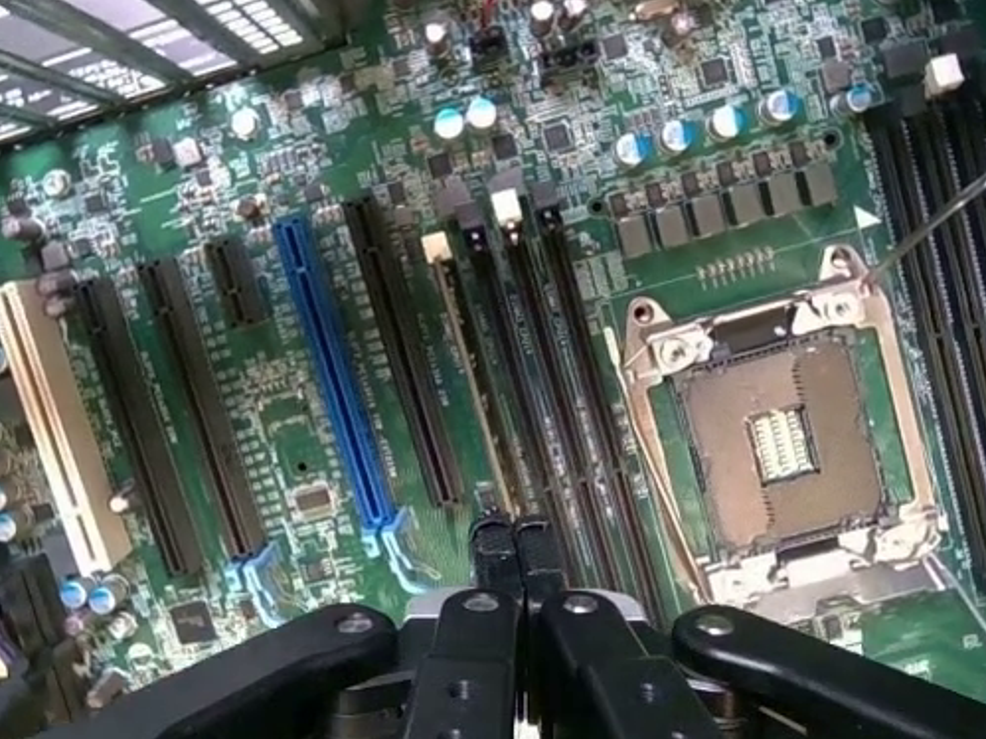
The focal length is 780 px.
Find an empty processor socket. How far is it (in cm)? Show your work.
Position in the image: (781, 429)
Endpoints: (748, 309), (823, 602)
Apparent size = √((823 − 748)² + (602 − 309)²) = 302 px
True size ≈ 8.4 cm
Distance = focal length × true size ÷ apparent size = 780 × 8.4 ÷ 302 = 21.7 cm
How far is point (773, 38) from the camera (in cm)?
21.1
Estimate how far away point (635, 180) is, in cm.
21.6
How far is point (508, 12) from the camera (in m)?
0.213
